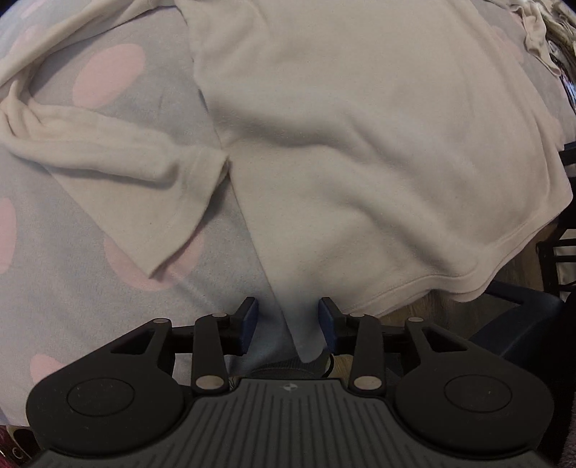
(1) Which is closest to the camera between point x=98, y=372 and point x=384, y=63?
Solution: Point x=98, y=372.
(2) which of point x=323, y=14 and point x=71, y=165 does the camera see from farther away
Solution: Point x=323, y=14.
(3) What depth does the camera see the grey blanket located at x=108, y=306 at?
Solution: 6.3 in.
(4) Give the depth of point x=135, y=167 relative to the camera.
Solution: 5.7 in.
